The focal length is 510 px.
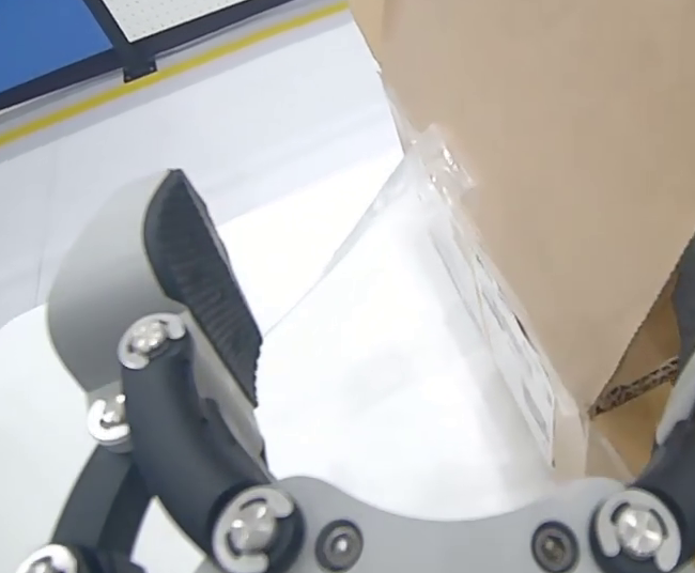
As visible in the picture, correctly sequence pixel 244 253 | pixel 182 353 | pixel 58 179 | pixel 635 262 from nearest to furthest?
1. pixel 182 353
2. pixel 635 262
3. pixel 244 253
4. pixel 58 179

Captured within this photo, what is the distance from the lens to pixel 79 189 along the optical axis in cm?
180.5

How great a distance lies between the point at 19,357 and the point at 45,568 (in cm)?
46.4

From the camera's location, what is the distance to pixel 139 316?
0.293ft

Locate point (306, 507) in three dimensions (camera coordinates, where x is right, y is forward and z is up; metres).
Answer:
(-0.005, 0.071, -0.027)

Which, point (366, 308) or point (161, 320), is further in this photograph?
point (366, 308)

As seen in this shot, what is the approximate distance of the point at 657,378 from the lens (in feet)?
0.506

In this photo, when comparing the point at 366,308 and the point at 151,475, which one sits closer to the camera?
the point at 151,475

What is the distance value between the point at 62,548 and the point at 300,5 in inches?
99.26

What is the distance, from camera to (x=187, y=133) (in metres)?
1.844

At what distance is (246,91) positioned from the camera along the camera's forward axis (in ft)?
6.263

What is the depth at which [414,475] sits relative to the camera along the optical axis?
0.326m

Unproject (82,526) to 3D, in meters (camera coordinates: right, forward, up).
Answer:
(-0.038, 0.087, -0.034)

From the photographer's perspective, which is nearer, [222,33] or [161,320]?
[161,320]

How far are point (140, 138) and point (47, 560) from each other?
2.031 m

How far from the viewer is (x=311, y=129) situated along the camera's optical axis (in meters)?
1.664

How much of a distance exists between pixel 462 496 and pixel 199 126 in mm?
1785

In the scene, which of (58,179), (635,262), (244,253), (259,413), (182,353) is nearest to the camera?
(182,353)

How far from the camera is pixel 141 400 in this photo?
0.082m

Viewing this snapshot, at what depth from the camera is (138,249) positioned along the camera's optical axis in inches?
3.66

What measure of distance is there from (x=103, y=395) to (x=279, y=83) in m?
1.967

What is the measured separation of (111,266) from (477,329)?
302 millimetres

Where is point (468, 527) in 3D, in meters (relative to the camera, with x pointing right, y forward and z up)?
(0.015, 0.066, -0.029)
